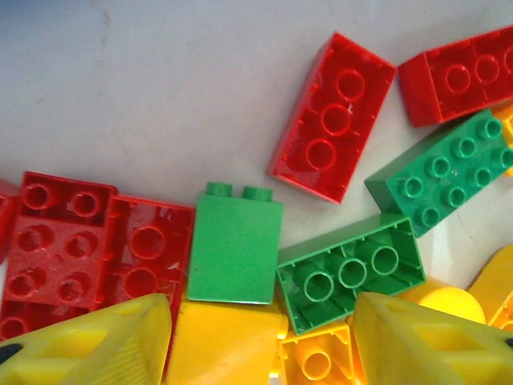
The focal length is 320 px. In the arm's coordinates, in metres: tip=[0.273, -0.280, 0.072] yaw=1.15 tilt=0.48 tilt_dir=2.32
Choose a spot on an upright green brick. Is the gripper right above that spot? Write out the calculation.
Upright green brick: at (234, 245)
Where the gripper would land: (249, 285)
Error right in the image ≈ -0.006 m
Error up in the image ≈ 0.016 m
Image right, in the arm's axes = (cos(yaw), sin(yaw)) = (cos(1.15), sin(1.15)) = (0.408, 0.913)
Image up, in the arm's axes = (-sin(yaw), cos(yaw)) = (-0.913, 0.408)
Move = error right * image right + error up * image up = -0.006 * (0.408, 0.913) + 0.016 * (-0.913, 0.408) = (-0.017, 0.001) m
New position = tip + move = (0.273, -0.280) + (-0.017, 0.001) = (0.256, -0.279) m
Length of the move = sqrt((-0.017)^2 + 0.001^2) = 0.017 m
Lined up (within 0.02 m)? 0.017 < 0.02, so yes
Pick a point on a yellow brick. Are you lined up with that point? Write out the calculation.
Yellow brick: at (224, 345)
Where the gripper would land: (249, 285)
Error right in the image ≈ -0.010 m
Error up in the image ≈ -0.022 m
Image right, in the arm's axes = (cos(yaw), sin(yaw)) = (cos(1.15), sin(1.15)) = (0.408, 0.913)
Image up, in the arm's axes = (-sin(yaw), cos(yaw)) = (-0.913, 0.408)
Move = error right * image right + error up * image up = -0.010 * (0.408, 0.913) + (-0.022) * (-0.913, 0.408) = (0.016, -0.018) m
New position = tip + move = (0.273, -0.280) + (0.016, -0.018) = (0.289, -0.298) m
Length of the move = sqrt(0.016^2 + (-0.018)^2) = 0.024 m
Lined up (within 0.02 m)? 0.024 >= 0.02, so no
